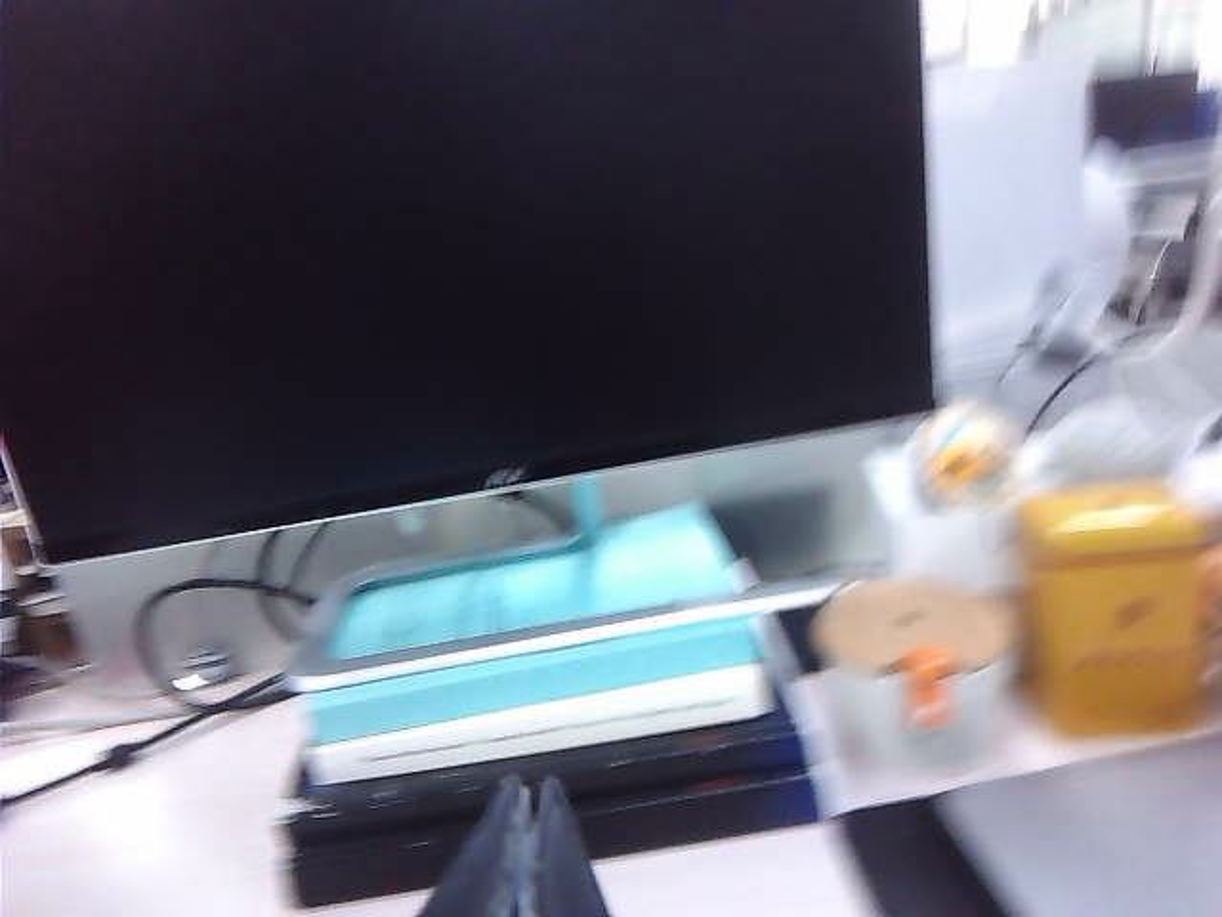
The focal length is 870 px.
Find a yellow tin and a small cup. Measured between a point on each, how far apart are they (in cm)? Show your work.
Yellow tin: pixel (1114, 608), depth ≈ 46.7 cm
Small cup: pixel (915, 660), depth ≈ 44.8 cm
Offset across the image ≈ 11.5 cm
Depth offset = 46.7 - 44.8 = 1.9 cm
Distance = √(offset across the image² + depth offset²) = √(11.5² + 1.9²) = 11.7 cm
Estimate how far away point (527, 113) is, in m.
0.452
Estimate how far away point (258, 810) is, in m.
0.546
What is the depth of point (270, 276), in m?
0.461
